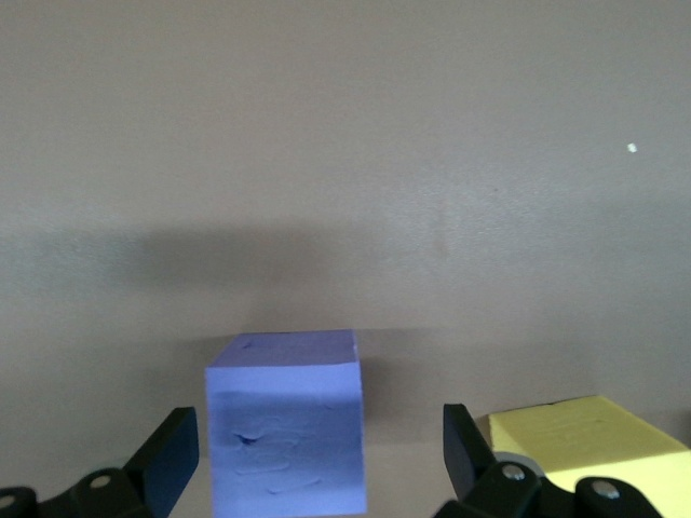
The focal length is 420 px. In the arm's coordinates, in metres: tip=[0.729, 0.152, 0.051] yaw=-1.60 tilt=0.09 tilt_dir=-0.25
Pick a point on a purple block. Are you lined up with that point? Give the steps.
Purple block: pixel (284, 391)
Where the gripper would land: (320, 412)
Offset right in the picture ~ -0.012 m
Offset up in the picture ~ 0.012 m
Picture right, in the arm's axes = (cos(yaw), sin(yaw)) = (cos(-1.60), sin(-1.60)) = (-0.029, -1.000)
Picture up, in the arm's axes = (-sin(yaw), cos(yaw)) = (1.000, -0.029)
Move = offset right * picture right + offset up * picture up = -0.012 * (-0.029, -1.000) + 0.012 * (1.000, -0.029) = (0.012, 0.012) m
Target = tip + move = (0.729, 0.152) + (0.012, 0.012) = (0.741, 0.164) m
Distance to move = sqrt(0.012**2 + 0.012**2) = 0.017 m
Lined up (within 0.02 m)? 0.017 < 0.02, so yes
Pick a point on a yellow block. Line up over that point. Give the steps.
Yellow block: pixel (581, 437)
Where the gripper would land: (320, 412)
Offset right in the picture ~ 0.119 m
Offset up in the picture ~ -0.025 m
Picture right, in the arm's axes = (cos(yaw), sin(yaw)) = (cos(-1.60), sin(-1.60)) = (-0.029, -1.000)
Picture up, in the arm's axes = (-sin(yaw), cos(yaw)) = (1.000, -0.029)
Move = offset right * picture right + offset up * picture up = 0.119 * (-0.029, -1.000) + (-0.025) * (1.000, -0.029) = (-0.028, -0.118) m
Target = tip + move = (0.729, 0.152) + (-0.028, -0.118) = (0.701, 0.034) m
Distance to move = sqrt((-0.028)**2 + (-0.118)**2) = 0.121 m
Lined up to begin with (within 0.02 m)? 0.121 >= 0.02, so no
